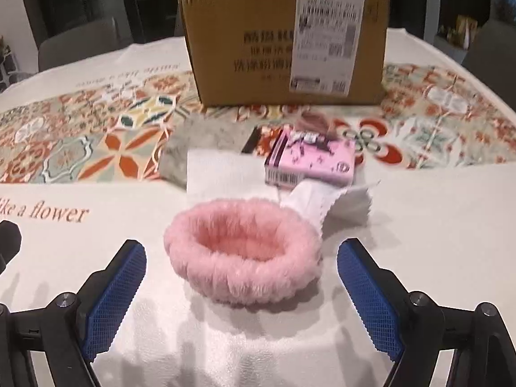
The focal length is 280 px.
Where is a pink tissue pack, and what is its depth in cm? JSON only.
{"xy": [311, 162], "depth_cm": 21.4}
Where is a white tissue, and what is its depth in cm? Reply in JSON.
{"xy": [223, 171], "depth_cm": 23.3}
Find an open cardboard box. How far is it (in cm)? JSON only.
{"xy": [284, 45], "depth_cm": 28.3}
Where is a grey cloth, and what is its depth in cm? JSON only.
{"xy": [201, 142], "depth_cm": 27.9}
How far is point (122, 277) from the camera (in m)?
0.089
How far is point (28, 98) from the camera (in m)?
0.576
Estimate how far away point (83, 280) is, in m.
0.180
